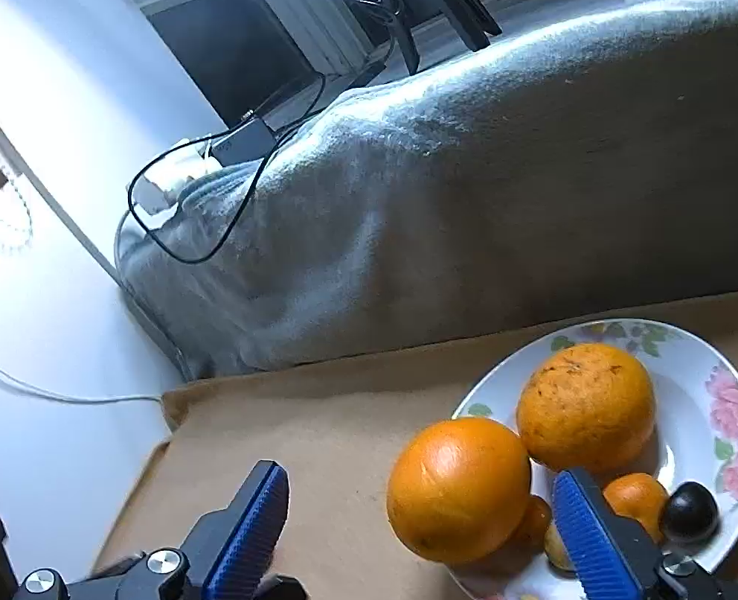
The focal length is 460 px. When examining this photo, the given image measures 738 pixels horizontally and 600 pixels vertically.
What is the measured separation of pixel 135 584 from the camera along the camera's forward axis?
6.3 centimetres

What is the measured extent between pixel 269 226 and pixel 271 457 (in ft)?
0.656

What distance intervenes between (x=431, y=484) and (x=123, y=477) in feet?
1.540

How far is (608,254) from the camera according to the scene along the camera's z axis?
239 mm

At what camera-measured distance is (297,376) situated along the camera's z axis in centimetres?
44.0

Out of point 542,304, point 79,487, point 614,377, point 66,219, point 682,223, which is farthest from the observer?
point 66,219

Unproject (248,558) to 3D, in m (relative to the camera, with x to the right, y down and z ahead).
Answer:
(-0.026, 0.051, 0.081)

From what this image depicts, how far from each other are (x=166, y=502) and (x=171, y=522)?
0.037 meters

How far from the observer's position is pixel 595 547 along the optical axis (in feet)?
0.249

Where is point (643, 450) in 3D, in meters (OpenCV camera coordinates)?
(0.142, 0.076, 0.198)

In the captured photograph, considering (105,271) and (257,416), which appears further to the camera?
(105,271)

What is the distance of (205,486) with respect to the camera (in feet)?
1.360

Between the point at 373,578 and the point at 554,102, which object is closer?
the point at 554,102

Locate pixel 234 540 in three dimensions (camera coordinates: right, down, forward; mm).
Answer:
(-28, 47, 80)

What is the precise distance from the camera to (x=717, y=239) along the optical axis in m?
0.201

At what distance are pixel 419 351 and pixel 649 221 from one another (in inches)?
7.61

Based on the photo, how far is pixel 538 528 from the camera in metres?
0.191

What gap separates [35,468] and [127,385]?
16.3 cm

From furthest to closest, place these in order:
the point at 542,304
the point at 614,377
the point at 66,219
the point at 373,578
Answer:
1. the point at 66,219
2. the point at 542,304
3. the point at 373,578
4. the point at 614,377

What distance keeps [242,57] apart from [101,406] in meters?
0.716

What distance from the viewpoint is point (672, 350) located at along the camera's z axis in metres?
0.208

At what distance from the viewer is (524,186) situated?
232mm

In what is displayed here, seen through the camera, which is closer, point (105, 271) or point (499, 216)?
point (499, 216)
